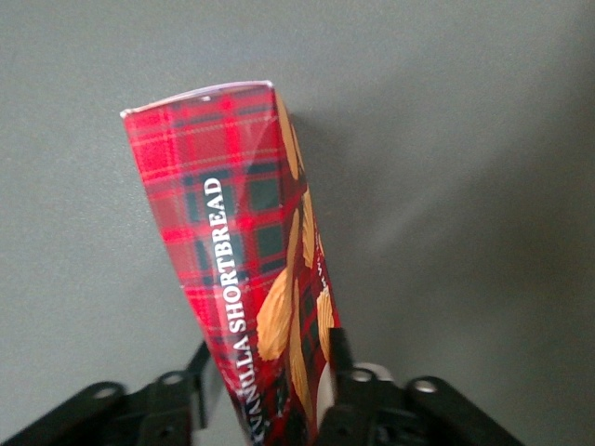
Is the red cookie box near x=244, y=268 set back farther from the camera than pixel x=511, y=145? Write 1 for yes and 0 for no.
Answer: 0
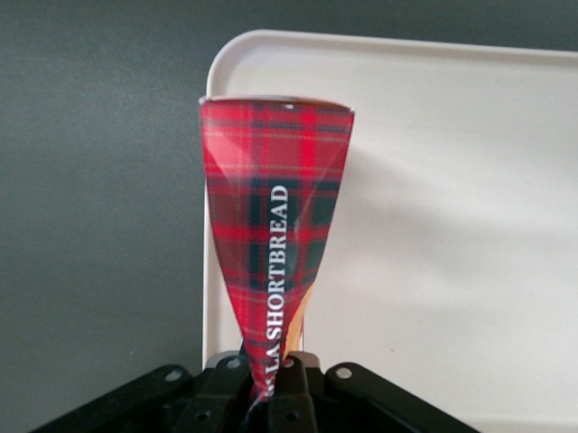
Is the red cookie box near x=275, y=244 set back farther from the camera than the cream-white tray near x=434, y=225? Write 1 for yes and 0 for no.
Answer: 0
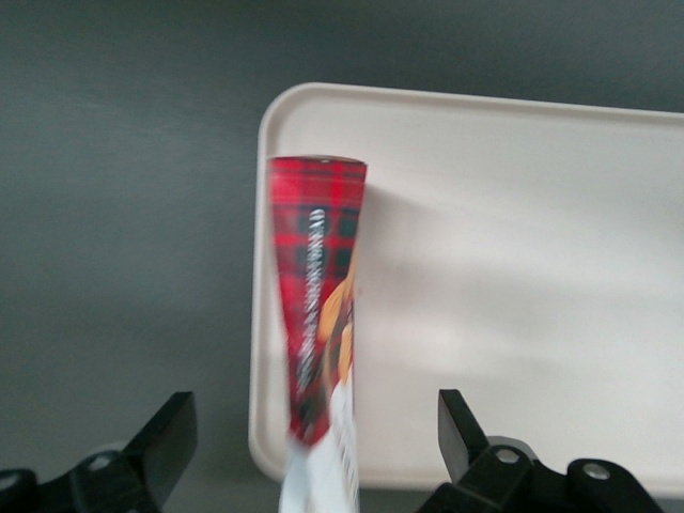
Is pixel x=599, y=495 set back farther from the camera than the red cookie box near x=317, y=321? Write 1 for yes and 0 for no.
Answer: 0
